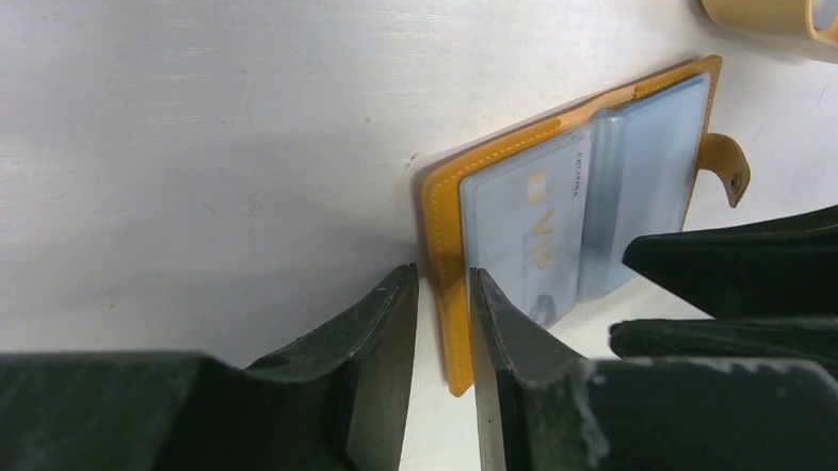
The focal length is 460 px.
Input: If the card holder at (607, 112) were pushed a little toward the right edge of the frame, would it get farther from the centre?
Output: Yes
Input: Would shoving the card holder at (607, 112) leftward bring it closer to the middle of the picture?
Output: Yes
